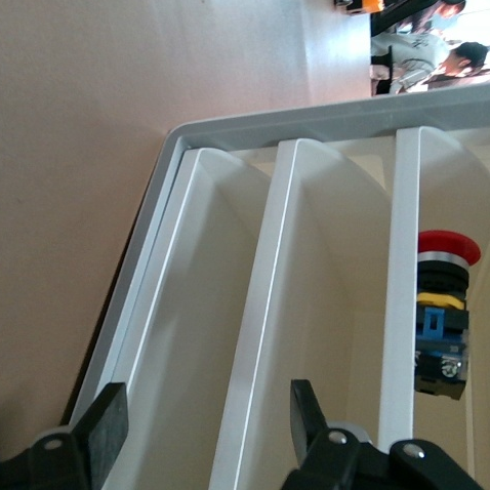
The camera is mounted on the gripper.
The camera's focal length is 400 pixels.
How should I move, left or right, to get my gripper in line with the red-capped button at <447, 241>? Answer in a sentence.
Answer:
That's right.
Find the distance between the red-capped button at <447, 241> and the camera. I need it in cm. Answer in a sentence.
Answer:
I'd estimate 19.8 cm.
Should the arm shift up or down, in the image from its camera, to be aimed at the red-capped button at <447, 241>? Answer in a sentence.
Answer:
Go up to aim at the red-capped button at <447, 241>.
